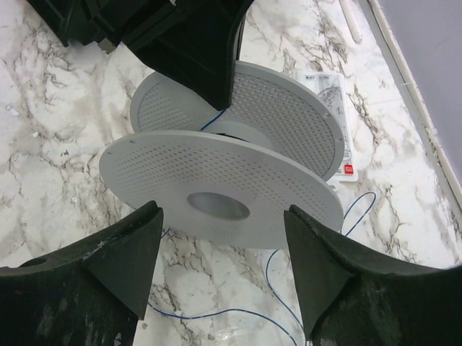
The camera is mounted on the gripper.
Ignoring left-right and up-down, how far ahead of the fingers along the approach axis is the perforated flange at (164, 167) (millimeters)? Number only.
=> 49
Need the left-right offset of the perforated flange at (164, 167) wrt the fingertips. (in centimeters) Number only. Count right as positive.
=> -4.1
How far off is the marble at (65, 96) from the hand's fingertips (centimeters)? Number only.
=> 33.4
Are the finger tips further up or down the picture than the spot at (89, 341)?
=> up
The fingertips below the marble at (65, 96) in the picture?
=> yes
